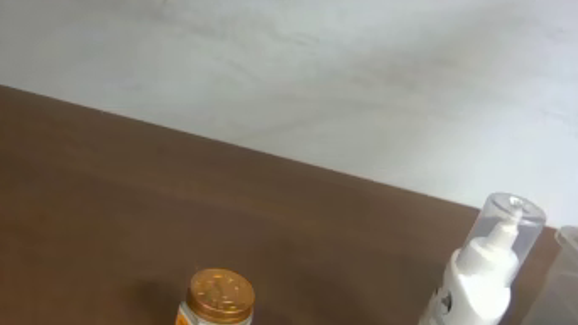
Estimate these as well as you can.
<question>If I'm looking through this camera, how far away is the spot at column 109, row 27?</question>
<answer>58.6cm</answer>
<question>Range to the spot at column 137, row 227?</question>
<answer>42.8cm</answer>
<question>Is the spot at column 360, row 227 less than 20cm away from where the picture was taken? (yes/no)</question>
<answer>No</answer>
<question>Depth order question: does the spot at column 80, row 159 come after the spot at column 391, row 85 going away from the camera? (yes/no)</question>
<answer>No</answer>
<question>Tell me the distance from the camera to the spot at column 127, row 73.</question>
<answer>60.5cm</answer>
<question>How far away does the spot at column 553, row 77 sit from the point where this was shot?</question>
<answer>59.6cm</answer>
<question>What is the Euclidean distance between the spot at column 553, row 77 and the spot at column 109, row 27?</question>
<answer>46.2cm</answer>
